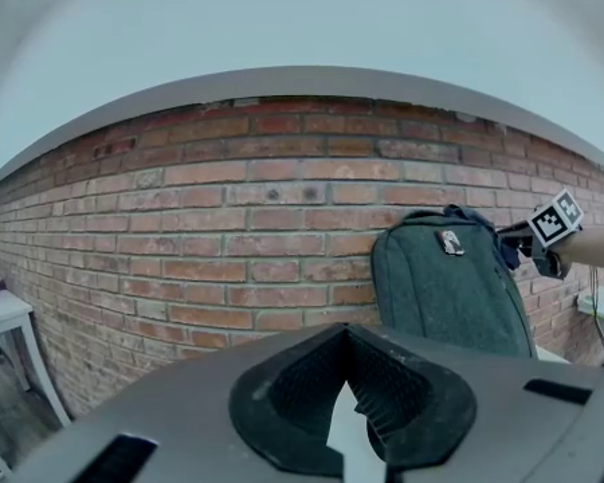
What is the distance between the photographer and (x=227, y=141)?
0.46 m

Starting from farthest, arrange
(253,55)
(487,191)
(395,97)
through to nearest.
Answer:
(487,191) > (395,97) > (253,55)

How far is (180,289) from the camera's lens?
0.49 meters

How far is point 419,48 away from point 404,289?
0.48 meters

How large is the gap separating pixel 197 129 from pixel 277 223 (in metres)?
0.33

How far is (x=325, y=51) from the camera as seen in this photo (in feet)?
0.95

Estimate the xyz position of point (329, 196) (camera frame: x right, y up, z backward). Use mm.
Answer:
(61, 103, -448)

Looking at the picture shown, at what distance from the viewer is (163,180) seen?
483 mm

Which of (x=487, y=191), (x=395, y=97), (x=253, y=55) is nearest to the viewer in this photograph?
(x=253, y=55)

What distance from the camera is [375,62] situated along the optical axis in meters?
0.28

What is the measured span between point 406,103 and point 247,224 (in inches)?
20.04

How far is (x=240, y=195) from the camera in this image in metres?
0.47

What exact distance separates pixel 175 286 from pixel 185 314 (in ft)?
0.25

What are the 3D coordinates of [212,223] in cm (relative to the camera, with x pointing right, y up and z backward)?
(-21.4, 4.1, -47.4)

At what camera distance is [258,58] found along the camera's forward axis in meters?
0.30

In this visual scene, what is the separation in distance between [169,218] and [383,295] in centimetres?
52.3

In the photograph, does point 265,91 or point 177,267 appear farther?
point 177,267

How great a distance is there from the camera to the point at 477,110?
332 mm

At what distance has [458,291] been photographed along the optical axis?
251 mm

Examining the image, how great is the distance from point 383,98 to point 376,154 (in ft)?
0.45

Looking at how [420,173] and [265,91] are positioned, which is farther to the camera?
[420,173]

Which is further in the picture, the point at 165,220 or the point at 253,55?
the point at 165,220

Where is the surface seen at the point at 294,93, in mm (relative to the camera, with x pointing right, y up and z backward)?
(-28, 333, -393)
